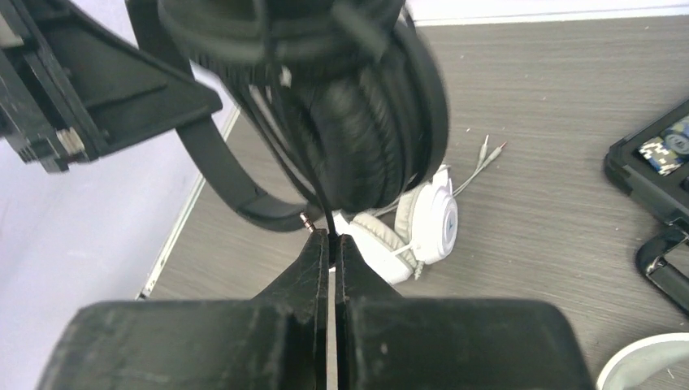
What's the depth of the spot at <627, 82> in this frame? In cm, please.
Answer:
47 centimetres
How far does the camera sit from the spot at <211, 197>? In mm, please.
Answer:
678 millimetres
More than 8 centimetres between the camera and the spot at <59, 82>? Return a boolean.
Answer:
true
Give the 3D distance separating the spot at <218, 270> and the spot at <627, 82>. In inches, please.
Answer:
26 inches
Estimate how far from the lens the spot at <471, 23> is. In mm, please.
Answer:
606 millimetres
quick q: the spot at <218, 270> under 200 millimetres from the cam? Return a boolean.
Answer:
false
